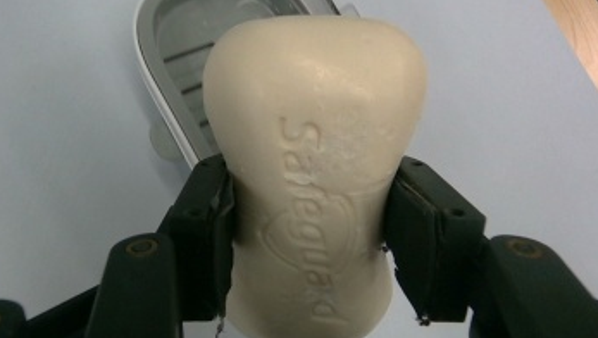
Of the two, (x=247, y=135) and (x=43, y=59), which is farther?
(x=43, y=59)

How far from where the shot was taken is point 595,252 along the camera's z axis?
237 millimetres

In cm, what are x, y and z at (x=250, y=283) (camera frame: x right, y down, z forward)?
(-1.2, 2.9, 9.4)

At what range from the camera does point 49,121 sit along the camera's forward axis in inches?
7.33

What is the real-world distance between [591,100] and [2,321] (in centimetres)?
30.6

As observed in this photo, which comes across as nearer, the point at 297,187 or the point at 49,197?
the point at 297,187

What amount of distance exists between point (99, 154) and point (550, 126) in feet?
0.868

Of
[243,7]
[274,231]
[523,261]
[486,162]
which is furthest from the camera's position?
[486,162]

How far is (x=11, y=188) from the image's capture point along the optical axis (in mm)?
180

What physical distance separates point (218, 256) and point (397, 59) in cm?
5.5

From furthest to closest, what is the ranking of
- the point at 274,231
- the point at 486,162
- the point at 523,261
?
1. the point at 486,162
2. the point at 274,231
3. the point at 523,261

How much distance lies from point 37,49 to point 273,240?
7.27 inches

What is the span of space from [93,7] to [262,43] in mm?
169

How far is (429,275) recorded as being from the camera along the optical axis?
76 mm

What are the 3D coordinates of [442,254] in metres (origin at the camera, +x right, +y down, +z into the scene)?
(0.027, 0.016, 0.074)

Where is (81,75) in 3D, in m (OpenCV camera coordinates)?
(-0.116, -0.050, 0.191)

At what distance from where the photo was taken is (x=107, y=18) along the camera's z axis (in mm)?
196

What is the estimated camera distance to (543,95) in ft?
0.787

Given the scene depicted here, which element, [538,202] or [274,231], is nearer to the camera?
[274,231]

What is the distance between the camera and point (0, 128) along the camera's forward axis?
18.2 cm

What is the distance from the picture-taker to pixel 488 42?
0.236 m

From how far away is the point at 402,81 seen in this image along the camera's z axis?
80 mm

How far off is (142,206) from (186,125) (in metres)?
0.063
